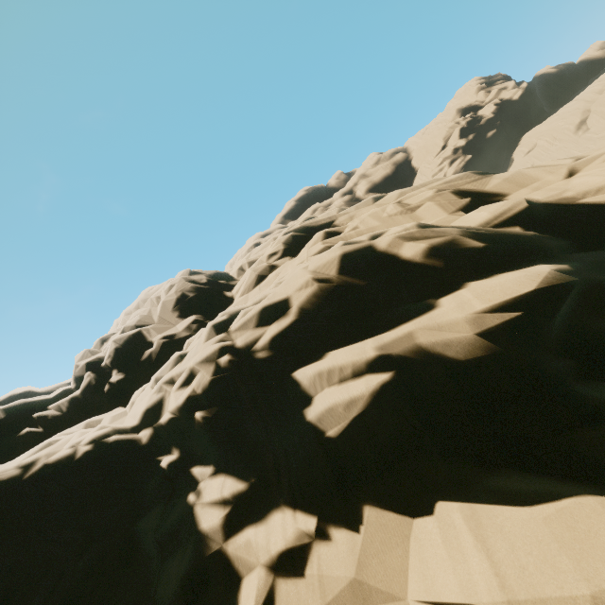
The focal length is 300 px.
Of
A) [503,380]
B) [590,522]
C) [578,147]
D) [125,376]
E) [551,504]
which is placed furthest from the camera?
[578,147]

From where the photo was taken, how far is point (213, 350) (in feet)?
27.9

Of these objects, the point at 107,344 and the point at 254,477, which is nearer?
the point at 254,477

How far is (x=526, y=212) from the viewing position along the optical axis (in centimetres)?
814

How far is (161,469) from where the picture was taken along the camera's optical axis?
8398 millimetres

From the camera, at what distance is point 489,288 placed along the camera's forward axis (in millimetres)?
5738

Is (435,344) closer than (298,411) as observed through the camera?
Yes

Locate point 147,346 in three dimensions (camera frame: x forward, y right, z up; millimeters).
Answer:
(15039, -7684, -2185)

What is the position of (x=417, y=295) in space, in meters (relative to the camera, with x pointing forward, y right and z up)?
(7.33, 2.78, 0.17)

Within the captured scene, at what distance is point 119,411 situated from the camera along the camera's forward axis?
11.4 meters

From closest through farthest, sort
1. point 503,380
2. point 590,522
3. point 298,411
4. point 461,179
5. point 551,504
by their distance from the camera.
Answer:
point 590,522 < point 551,504 < point 503,380 < point 298,411 < point 461,179

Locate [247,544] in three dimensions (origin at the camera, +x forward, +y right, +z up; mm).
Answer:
(6027, -1102, -4831)

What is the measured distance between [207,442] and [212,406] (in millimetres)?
1023

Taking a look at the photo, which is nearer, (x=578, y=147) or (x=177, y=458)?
(x=177, y=458)

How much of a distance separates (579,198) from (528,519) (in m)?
8.49

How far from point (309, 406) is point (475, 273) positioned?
4706 mm

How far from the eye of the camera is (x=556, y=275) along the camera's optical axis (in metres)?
5.20

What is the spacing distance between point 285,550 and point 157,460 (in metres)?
4.90

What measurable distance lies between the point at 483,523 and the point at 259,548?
13.3 feet

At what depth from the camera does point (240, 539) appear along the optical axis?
20.2ft

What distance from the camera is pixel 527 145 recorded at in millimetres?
51594

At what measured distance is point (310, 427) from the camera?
6.42 metres

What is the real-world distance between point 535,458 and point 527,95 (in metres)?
82.1
